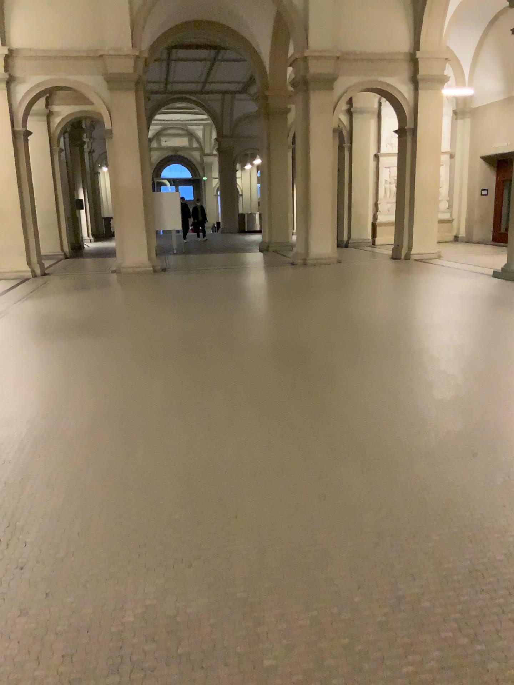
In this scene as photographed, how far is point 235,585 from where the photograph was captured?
2260 millimetres

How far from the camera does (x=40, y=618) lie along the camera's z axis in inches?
83.6

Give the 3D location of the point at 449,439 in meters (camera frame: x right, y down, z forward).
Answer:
(1.23, 0.66, 3.60)

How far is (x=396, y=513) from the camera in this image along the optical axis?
2748 mm

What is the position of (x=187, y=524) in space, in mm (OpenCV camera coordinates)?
(-326, 903, 2707)

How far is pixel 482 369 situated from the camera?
4988mm

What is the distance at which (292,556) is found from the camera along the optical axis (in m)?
2.43

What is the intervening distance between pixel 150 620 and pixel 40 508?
108 centimetres

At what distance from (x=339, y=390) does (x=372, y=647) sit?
2.74 metres

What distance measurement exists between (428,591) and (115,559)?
130 centimetres

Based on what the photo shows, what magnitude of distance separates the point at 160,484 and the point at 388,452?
136 centimetres

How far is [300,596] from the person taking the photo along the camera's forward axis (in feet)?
7.18

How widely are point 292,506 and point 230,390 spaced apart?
1.92 metres

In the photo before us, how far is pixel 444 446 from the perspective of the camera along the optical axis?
3480mm

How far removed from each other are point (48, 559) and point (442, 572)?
1.67 meters

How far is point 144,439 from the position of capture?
12.2 ft

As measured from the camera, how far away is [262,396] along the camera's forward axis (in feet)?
14.9

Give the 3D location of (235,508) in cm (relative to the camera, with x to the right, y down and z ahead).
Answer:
(-10, 87, 284)
